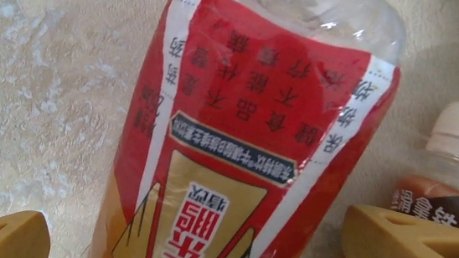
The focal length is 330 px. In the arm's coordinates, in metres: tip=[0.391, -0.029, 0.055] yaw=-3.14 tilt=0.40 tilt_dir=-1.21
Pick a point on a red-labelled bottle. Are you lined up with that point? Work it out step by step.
Red-labelled bottle: pixel (425, 194)
Going straight down, the gripper lands at: (205, 182)
Error right in the image: about 0.072 m
Error up in the image: about 0.005 m, ignoring height (the point only appears below the landing spot because of the viewpoint)
Image right, in the arm's axes = (cos(yaw), sin(yaw)) = (cos(-3.14), sin(-3.14)) = (-1.000, -0.002)
Image up, in the arm's axes = (-sin(yaw), cos(yaw)) = (0.002, -1.000)
Move = error right * image right + error up * image up = 0.072 * (-1.000, -0.002) + 0.005 * (0.002, -1.000) = (-0.072, -0.005) m
Goal = tip + move = (0.391, -0.029) + (-0.072, -0.005) = (0.319, -0.034) m
Length of the move = sqrt((-0.072)^2 + (-0.005)^2) = 0.072 m
Lined up (within 0.02 m)? 0.072 >= 0.02, so no
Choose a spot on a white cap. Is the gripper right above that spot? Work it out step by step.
White cap: pixel (445, 140)
Going straight down, the gripper lands at: (205, 182)
Error right in the image: about 0.081 m
Error up in the image: about 0.021 m
Image right, in the arm's axes = (cos(yaw), sin(yaw)) = (cos(-3.14), sin(-3.14)) = (-1.000, -0.002)
Image up, in the arm's axes = (-sin(yaw), cos(yaw)) = (0.002, -1.000)
Move = error right * image right + error up * image up = 0.081 * (-1.000, -0.002) + 0.021 * (0.002, -1.000) = (-0.081, -0.021) m
Goal = tip + move = (0.391, -0.029) + (-0.081, -0.021) = (0.310, -0.050) m
Length of the move = sqrt((-0.081)^2 + (-0.021)^2) = 0.084 m
Lined up (within 0.02 m)? 0.084 >= 0.02, so no
